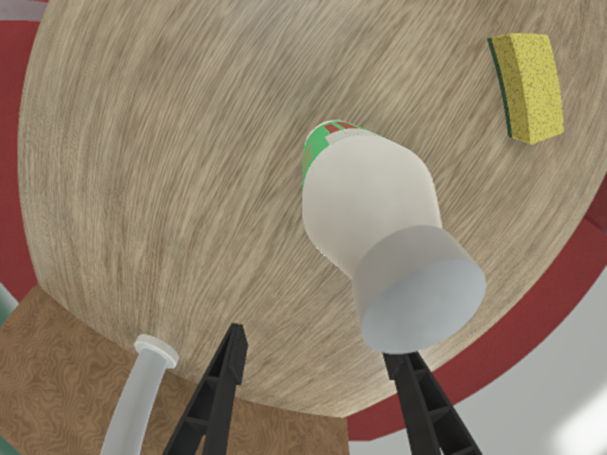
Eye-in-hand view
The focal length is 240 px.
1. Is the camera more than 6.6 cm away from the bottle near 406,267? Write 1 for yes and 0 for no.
0
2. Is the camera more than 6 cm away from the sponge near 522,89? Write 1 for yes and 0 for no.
1
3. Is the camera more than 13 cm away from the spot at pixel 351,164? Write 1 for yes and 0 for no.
0
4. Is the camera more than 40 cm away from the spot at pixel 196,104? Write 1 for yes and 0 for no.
0
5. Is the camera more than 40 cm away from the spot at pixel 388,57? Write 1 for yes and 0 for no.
0
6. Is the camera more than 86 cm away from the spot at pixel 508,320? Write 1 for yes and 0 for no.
1
